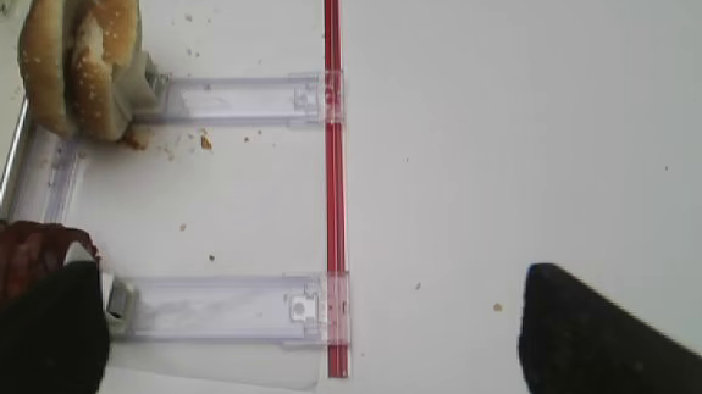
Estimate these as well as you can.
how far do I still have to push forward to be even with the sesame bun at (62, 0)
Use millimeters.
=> 207 millimeters
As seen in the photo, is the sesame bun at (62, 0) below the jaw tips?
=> no
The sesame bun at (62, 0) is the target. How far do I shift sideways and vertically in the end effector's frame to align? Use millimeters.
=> left: 124 millimeters and up: 31 millimeters
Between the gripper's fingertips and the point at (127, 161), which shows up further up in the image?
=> the point at (127, 161)
